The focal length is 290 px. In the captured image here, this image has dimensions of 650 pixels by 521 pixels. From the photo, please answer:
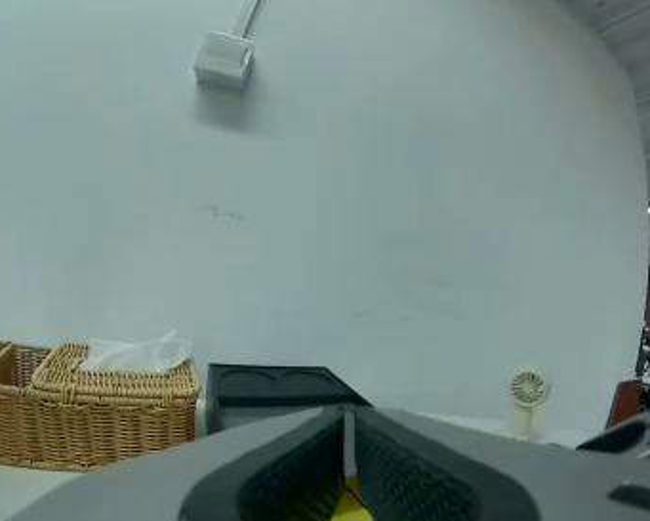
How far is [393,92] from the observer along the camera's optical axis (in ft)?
1.86

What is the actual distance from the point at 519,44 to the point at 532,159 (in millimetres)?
435

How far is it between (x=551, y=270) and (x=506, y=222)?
0.810ft

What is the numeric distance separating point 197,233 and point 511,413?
24.64 inches

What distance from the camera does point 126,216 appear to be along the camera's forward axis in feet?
1.43

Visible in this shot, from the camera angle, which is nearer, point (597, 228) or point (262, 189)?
point (262, 189)

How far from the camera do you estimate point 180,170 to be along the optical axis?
459 mm

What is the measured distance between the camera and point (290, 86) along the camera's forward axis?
0.51 metres

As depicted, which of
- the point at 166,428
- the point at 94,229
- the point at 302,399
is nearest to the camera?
the point at 166,428

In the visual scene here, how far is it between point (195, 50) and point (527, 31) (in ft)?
3.57

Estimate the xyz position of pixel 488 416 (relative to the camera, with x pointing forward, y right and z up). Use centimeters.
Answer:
(62.9, 42.3, -41.3)

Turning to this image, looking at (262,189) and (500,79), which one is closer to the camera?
(262,189)

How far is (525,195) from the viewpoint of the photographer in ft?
2.21

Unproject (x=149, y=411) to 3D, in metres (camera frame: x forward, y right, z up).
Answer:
(0.259, -0.185, -0.156)

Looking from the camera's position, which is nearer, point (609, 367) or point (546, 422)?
point (546, 422)

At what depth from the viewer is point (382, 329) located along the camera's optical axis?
0.55 meters

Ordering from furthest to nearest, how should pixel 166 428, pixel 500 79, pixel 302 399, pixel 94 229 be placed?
pixel 500 79
pixel 94 229
pixel 302 399
pixel 166 428

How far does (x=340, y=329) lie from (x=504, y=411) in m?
0.55

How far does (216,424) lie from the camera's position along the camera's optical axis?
0.29 metres

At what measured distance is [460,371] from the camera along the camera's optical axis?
603 millimetres

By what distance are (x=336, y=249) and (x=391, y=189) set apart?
0.17 m

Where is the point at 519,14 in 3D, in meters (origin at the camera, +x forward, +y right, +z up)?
(0.723, 0.690, 0.909)

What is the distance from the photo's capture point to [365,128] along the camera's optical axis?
1.800ft
